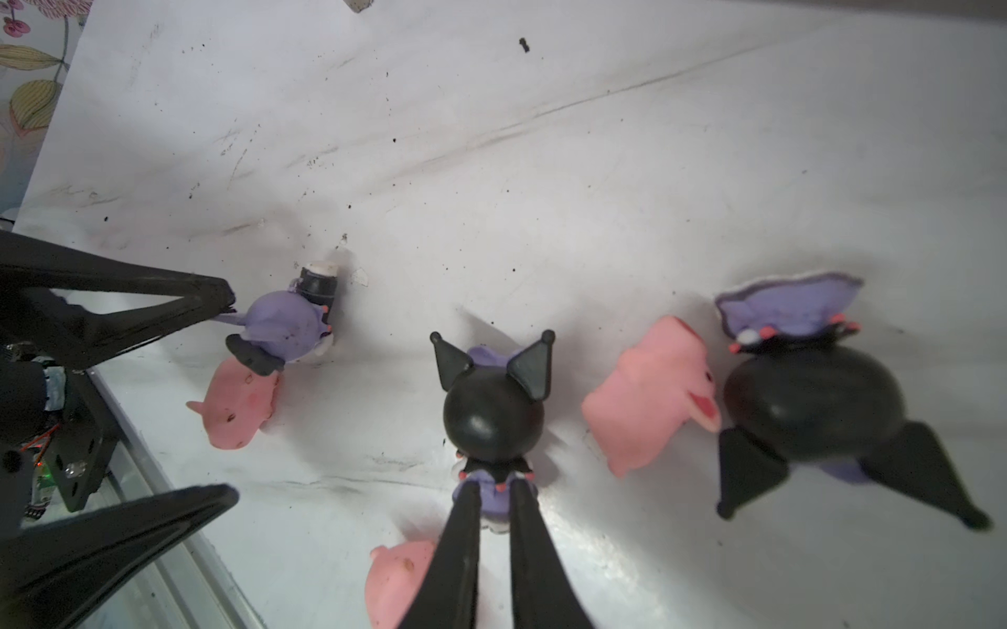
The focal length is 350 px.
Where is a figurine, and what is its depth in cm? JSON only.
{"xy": [285, 322], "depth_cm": 16.2}
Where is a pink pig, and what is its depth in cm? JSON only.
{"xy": [659, 387], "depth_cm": 10.0}
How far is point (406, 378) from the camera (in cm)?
17.0
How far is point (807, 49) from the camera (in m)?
0.12
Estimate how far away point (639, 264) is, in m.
0.13
